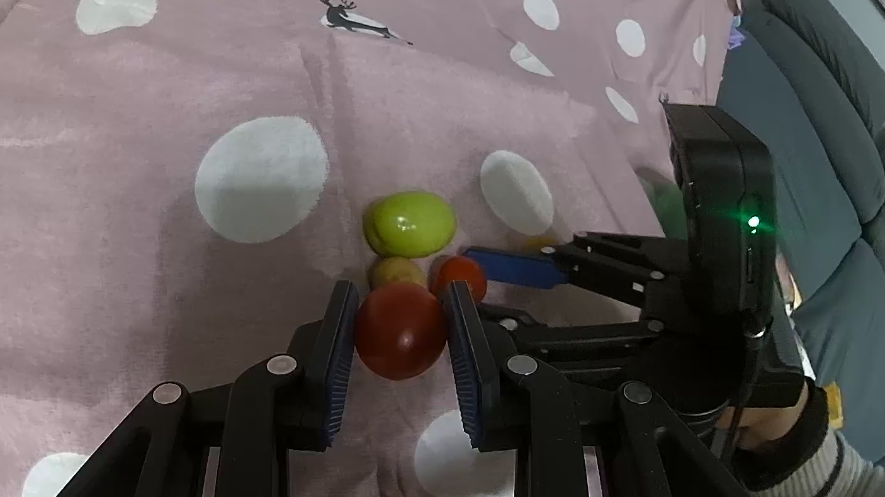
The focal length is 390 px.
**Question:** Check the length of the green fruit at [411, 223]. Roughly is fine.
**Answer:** About 48mm, I think.

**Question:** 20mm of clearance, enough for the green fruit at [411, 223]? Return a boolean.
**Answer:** false

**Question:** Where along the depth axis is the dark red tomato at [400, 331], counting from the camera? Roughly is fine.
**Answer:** Close to 103mm.

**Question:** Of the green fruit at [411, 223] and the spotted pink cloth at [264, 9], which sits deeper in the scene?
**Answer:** That would be the spotted pink cloth.

